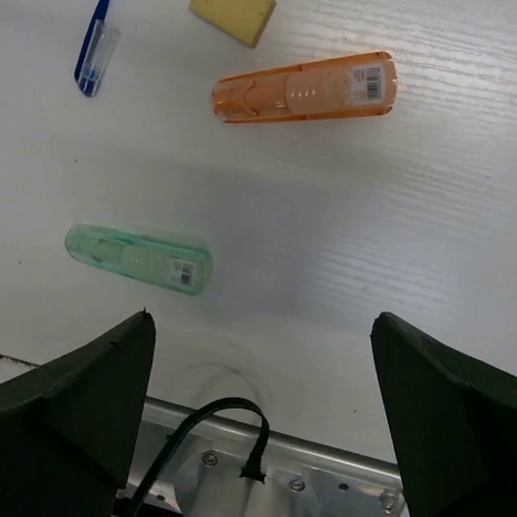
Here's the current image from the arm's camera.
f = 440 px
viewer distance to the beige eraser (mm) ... 190
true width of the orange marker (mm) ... 25
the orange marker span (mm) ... 87
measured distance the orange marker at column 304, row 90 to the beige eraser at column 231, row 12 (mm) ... 46
